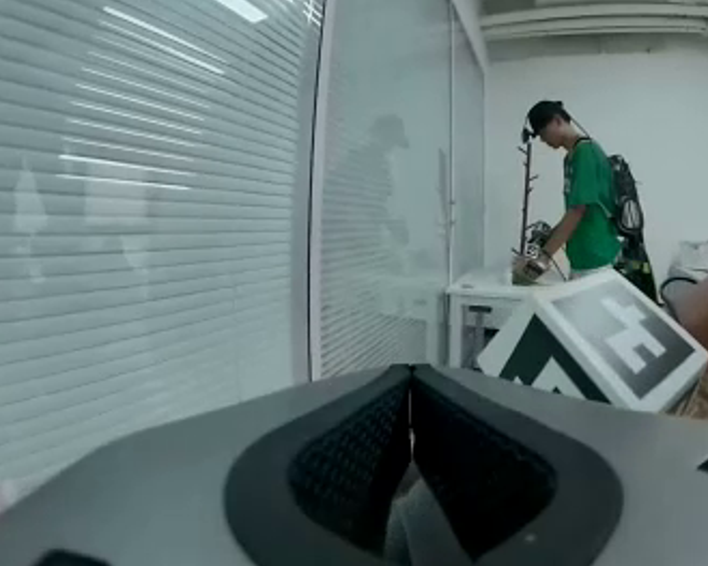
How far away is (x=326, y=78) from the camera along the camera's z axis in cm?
58.6

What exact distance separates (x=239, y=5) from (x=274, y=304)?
20.71 inches

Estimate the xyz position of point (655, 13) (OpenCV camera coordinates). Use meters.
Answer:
(2.049, -1.762, 1.131)

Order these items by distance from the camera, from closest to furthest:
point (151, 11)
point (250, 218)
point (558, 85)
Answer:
point (151, 11), point (250, 218), point (558, 85)

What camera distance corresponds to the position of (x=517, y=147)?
211.1cm

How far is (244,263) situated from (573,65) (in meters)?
2.779

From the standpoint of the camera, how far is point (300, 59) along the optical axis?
53.9cm

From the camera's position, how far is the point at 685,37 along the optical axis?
126.3 cm

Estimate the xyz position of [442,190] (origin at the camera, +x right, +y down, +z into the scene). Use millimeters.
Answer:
(387, -404, 1353)

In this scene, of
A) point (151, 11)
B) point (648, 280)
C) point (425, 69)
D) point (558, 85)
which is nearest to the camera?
point (151, 11)

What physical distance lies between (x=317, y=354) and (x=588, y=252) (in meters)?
1.376

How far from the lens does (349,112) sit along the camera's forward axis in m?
0.693

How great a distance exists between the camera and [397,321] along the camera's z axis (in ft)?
3.517

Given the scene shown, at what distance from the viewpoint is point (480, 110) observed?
2.009 meters

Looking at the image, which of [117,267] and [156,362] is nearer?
[117,267]

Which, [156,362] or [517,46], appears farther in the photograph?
[517,46]

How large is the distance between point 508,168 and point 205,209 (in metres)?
2.328

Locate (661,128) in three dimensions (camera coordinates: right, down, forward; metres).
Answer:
(2.299, -1.059, 1.580)

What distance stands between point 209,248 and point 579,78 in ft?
9.116

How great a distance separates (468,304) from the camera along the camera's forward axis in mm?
1488

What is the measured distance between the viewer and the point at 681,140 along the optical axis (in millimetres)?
1526

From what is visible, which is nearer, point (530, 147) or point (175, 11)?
point (175, 11)

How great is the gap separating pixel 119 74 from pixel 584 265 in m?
1.790
